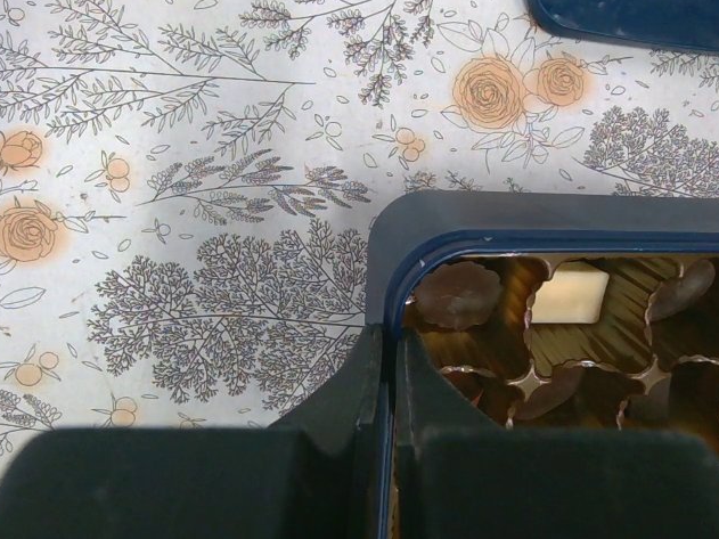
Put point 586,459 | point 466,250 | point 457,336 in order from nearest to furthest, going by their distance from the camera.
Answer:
point 586,459, point 466,250, point 457,336

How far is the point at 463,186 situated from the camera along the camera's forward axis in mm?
253

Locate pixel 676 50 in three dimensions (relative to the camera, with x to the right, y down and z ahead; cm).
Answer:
(17.6, -12.2, 25.8)

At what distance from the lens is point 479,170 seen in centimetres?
25.4

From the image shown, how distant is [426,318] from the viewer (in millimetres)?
171

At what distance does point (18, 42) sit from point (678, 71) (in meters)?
0.341

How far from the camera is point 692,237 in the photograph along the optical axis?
0.132 m

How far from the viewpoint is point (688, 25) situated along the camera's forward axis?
0.848 ft

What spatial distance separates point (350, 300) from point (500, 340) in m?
0.101

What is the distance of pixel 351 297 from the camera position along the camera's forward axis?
0.818 ft

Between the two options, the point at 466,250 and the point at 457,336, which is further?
the point at 457,336

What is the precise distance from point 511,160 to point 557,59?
6.2 centimetres

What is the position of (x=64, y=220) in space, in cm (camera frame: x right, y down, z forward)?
(-14.0, -2.3, 24.4)

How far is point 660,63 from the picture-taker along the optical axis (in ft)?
0.852

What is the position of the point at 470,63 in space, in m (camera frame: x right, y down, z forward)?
(0.059, -0.109, 0.255)

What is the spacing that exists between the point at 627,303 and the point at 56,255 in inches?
9.95

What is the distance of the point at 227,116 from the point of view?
0.249 m

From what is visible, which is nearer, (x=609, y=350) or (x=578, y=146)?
(x=609, y=350)

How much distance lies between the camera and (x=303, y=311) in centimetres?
24.8

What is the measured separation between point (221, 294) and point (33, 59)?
14.2cm

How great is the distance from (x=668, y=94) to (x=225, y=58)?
23.9 cm

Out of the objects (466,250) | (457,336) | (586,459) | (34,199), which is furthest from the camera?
(34,199)

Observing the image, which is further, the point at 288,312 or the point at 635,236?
the point at 288,312
